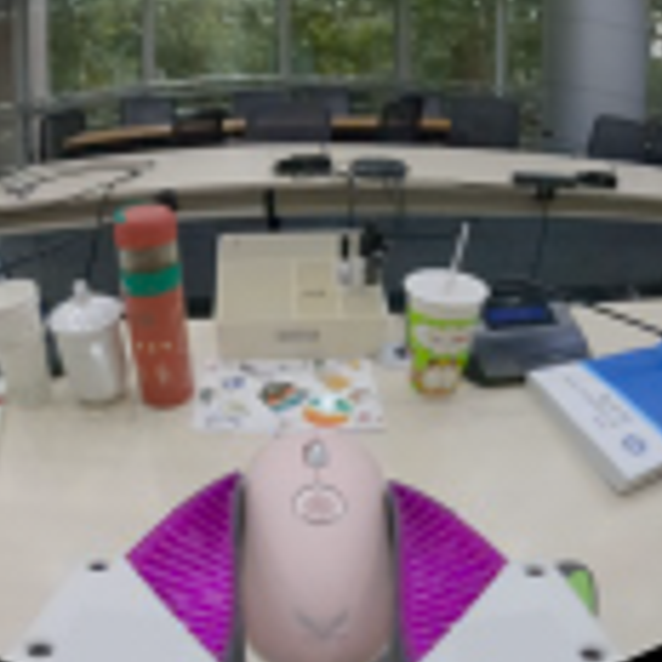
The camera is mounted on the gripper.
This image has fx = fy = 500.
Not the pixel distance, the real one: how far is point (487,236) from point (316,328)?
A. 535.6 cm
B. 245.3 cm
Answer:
B
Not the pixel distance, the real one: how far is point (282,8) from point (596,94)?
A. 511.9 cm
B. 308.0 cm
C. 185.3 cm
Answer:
B
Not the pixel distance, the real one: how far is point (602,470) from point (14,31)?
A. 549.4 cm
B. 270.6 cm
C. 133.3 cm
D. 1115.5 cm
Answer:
A
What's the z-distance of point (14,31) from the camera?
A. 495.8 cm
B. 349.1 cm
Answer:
B
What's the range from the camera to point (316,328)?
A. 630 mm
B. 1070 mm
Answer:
A
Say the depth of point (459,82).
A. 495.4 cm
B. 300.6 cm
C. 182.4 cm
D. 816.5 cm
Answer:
A
